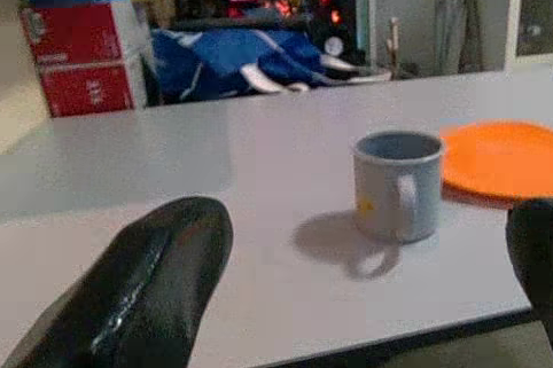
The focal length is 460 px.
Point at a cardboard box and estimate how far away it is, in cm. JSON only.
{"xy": [91, 32], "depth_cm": 82.1}
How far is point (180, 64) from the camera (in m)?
0.963
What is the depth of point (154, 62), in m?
0.973
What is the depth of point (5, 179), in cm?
59.4
